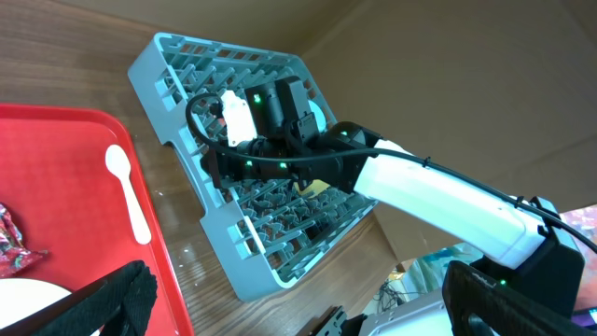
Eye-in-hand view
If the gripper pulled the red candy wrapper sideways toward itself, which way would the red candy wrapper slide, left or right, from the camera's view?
right
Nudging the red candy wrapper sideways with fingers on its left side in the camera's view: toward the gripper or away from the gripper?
toward the gripper
